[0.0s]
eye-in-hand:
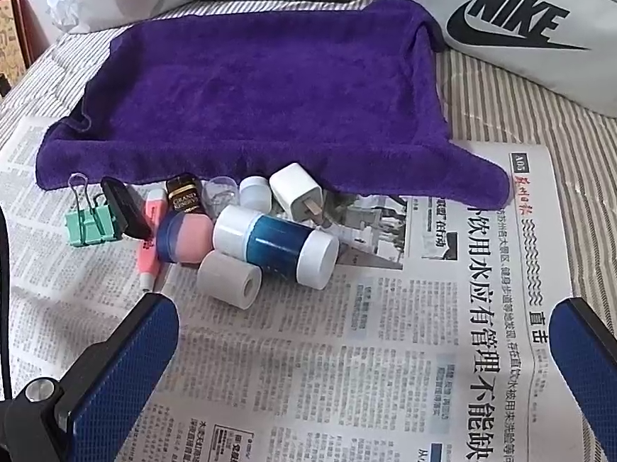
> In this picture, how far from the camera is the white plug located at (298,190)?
The image puts the white plug located at (298,190) at a depth of 29.3 centimetres.
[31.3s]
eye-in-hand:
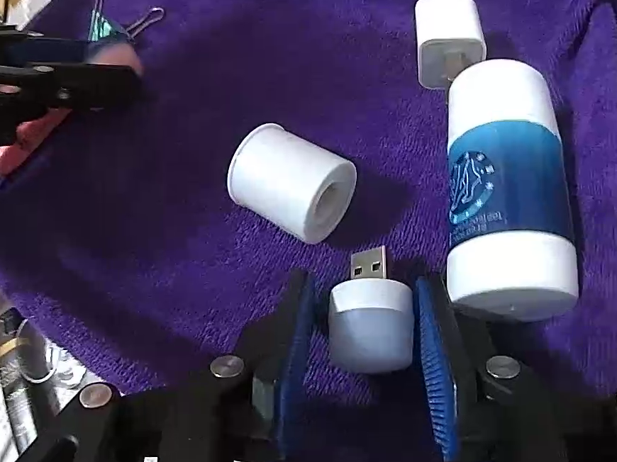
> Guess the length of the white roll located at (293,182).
At its longest, the white roll located at (293,182) measures roughly 4.0 centimetres.
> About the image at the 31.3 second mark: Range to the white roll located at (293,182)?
The image puts the white roll located at (293,182) at a depth of 12.5 centimetres.
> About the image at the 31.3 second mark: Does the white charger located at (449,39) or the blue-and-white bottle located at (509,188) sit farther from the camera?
As for the white charger located at (449,39) and the blue-and-white bottle located at (509,188), the farther away is the white charger.
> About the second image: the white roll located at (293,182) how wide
The width across the white roll located at (293,182) works out to 2.7 centimetres.
